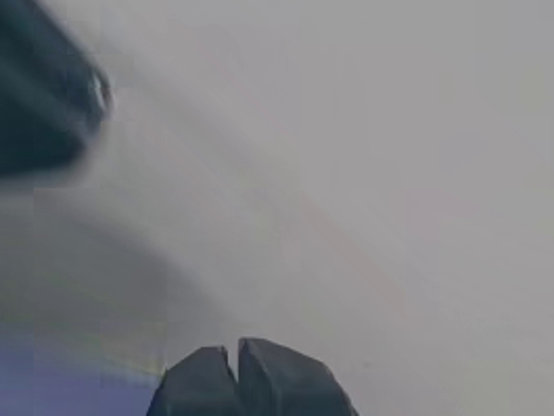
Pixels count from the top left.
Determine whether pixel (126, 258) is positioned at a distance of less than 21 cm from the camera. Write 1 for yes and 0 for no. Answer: 1
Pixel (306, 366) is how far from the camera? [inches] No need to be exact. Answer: I'd estimate 3 in.
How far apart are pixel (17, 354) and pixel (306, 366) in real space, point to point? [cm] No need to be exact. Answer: My estimate is 5 cm.
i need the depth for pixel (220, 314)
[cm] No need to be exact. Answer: Estimated at 12 cm.
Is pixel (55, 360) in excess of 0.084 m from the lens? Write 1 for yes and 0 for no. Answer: 1
